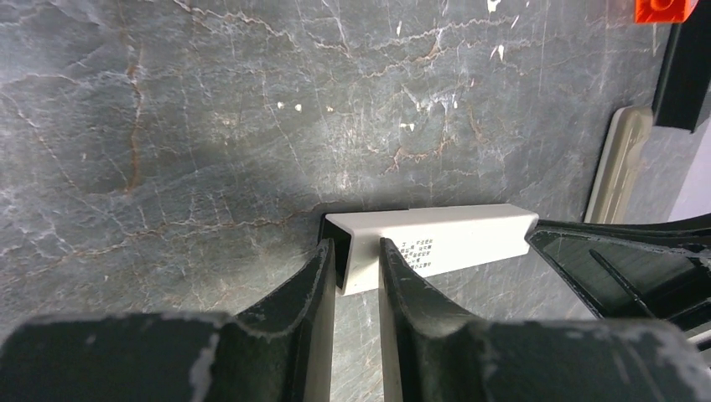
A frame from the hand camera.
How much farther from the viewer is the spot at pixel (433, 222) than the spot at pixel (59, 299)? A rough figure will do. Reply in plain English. The spot at pixel (433, 222) is more remote from the camera than the spot at pixel (59, 299) by 6cm.
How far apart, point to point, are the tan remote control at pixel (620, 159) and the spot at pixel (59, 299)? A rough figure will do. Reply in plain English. The vector from the tan remote control at pixel (620, 159) to the spot at pixel (59, 299) has a length of 38cm.
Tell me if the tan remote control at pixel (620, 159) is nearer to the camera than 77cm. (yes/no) yes
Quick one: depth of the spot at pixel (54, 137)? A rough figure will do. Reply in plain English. From the viewpoint of this photo, the spot at pixel (54, 137) is 9cm away.
